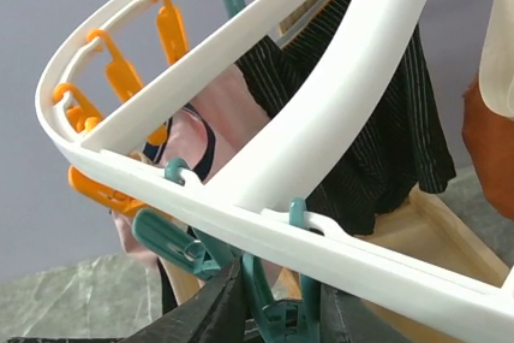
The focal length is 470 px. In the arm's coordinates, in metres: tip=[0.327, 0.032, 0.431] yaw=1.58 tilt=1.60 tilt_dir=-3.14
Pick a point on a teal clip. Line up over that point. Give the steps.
Teal clip: pixel (287, 323)
Going straight down, the gripper lands at: (282, 274)
Offset right in the picture ≈ -0.003 m
Offset up in the picture ≈ -0.009 m
Picture right, in the arm's axes = (cos(yaw), sin(yaw)) = (cos(1.58), sin(1.58)) = (-0.009, 1.000)
Picture up, in the arm's axes = (-sin(yaw), cos(yaw)) = (-1.000, -0.009)
Move = offset right × picture right + offset up × picture up = -0.003 × (-0.009, 1.000) + (-0.009) × (-1.000, -0.009) = (0.009, -0.003) m
Target = tip + move = (0.327, 0.032) + (0.009, -0.003) = (0.336, 0.029) m
Length of the move = √(0.009² + (-0.003)²) = 0.009 m
Lined up before moving (within 0.02 m)? 0.009 < 0.02, so yes
